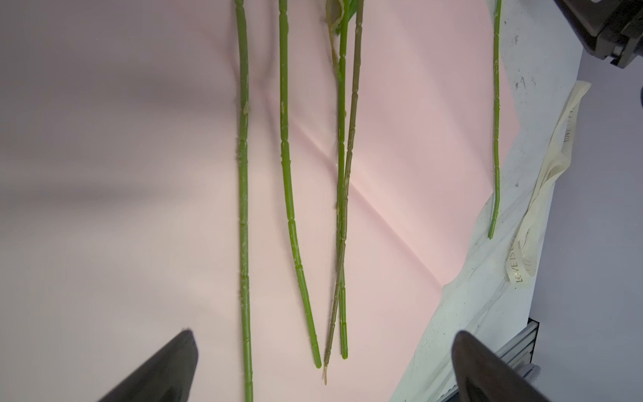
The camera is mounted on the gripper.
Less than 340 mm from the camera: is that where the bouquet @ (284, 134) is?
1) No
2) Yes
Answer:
2) Yes
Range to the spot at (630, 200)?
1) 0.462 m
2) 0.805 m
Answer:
1) 0.462 m
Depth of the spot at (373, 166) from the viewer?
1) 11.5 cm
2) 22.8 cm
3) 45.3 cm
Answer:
2) 22.8 cm
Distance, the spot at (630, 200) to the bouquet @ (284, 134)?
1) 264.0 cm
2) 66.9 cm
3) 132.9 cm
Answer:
2) 66.9 cm
